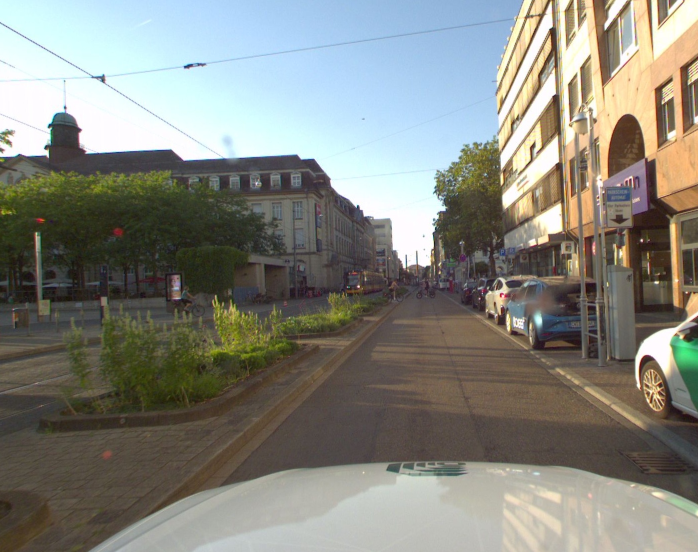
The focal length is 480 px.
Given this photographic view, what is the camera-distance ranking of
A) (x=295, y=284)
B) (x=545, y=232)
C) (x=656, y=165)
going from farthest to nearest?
1. (x=295, y=284)
2. (x=545, y=232)
3. (x=656, y=165)

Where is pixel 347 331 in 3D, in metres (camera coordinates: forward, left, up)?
(14.43, -0.06, -1.62)

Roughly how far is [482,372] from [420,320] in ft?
36.5

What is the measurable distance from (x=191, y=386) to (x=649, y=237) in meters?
18.2

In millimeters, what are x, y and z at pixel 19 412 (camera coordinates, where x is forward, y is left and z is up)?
(7201, 4293, -1796)

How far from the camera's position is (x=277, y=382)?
7.37 metres

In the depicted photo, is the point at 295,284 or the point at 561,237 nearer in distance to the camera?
the point at 561,237

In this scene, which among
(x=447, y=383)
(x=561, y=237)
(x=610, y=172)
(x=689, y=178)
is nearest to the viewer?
(x=447, y=383)

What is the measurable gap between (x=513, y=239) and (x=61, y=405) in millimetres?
32311

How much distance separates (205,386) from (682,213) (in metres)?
13.1

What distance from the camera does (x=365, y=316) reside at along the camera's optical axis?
2098 cm

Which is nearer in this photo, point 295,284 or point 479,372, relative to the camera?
point 479,372

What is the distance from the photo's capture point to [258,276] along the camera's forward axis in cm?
5129

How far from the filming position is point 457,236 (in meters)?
53.1

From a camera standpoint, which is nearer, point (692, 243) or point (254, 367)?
point (254, 367)

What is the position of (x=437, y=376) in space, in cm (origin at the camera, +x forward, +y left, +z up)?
(773, -149, -160)

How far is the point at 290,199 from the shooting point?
82.0 m

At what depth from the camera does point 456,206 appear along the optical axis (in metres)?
58.9

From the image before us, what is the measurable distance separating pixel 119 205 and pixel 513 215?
3354cm

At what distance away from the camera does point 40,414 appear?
6781 millimetres

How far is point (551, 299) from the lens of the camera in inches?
378

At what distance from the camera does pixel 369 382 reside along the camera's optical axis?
748 centimetres

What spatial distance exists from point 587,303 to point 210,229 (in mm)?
54349
